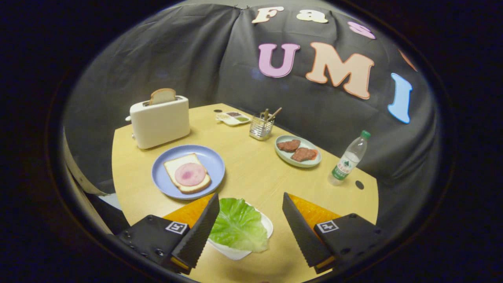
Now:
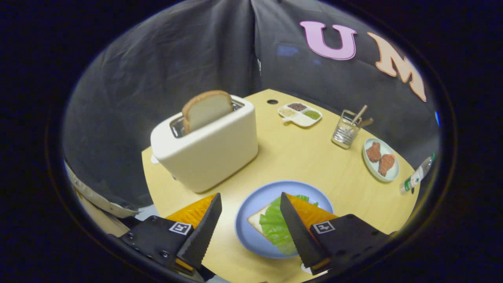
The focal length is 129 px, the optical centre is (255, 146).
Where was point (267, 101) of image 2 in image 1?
[214, 110]
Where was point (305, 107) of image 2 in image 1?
[239, 115]
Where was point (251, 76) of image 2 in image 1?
[211, 94]
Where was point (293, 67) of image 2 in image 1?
[242, 86]
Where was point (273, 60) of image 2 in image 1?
[229, 80]
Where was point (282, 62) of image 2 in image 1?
[235, 81]
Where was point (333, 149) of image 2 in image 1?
[248, 139]
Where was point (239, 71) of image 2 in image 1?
[202, 86]
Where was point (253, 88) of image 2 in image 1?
[211, 101]
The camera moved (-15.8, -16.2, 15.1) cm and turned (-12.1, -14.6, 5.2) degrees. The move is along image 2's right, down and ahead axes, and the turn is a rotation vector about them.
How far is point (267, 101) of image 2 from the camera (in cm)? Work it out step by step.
Same point in image 1: (214, 110)
Lens distortion: too large to triangulate
Depth by eye ≈ 59.2 cm
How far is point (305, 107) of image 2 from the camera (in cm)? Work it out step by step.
Same point in image 1: (239, 115)
Lens distortion: too large to triangulate
Depth by eye ≈ 50.9 cm
